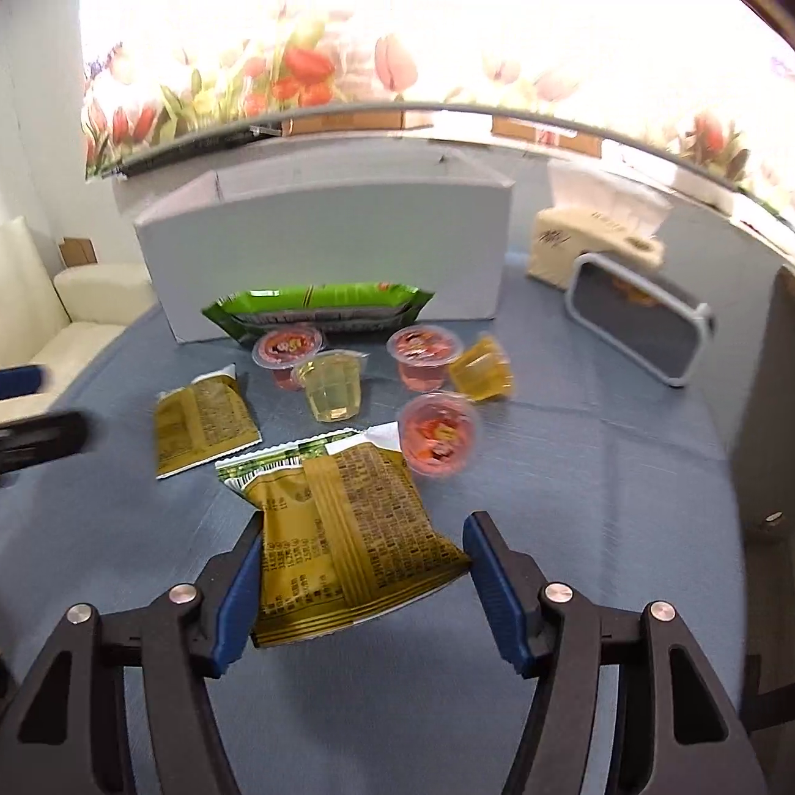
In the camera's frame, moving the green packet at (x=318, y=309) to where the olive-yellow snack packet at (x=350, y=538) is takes 1.0 in right, 4.1 in down and 5.2 in back.
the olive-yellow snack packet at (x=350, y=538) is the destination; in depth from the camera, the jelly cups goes closer
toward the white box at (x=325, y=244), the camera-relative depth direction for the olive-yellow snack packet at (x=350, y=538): farther
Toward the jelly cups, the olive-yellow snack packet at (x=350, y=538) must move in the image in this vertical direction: up.
